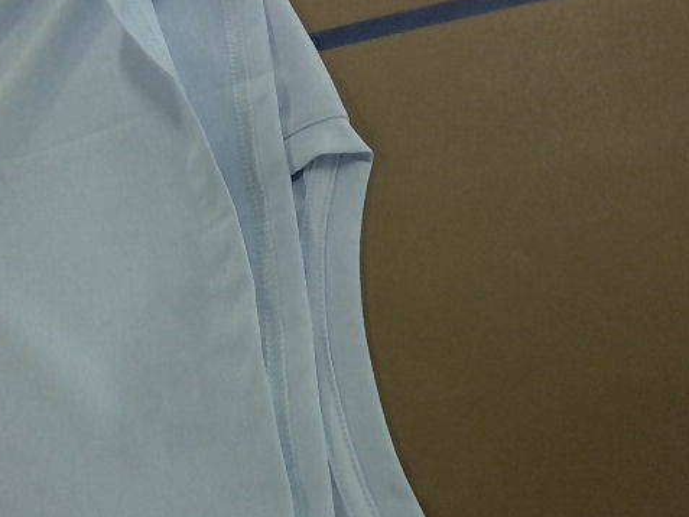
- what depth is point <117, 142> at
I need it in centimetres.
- ~30.8 centimeters
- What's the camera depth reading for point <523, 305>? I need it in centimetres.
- ~25.2 centimeters
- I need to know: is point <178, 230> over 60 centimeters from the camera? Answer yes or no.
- no
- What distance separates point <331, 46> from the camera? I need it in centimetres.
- ~29.6 centimeters
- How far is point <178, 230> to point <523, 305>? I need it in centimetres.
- ~14.7 centimeters
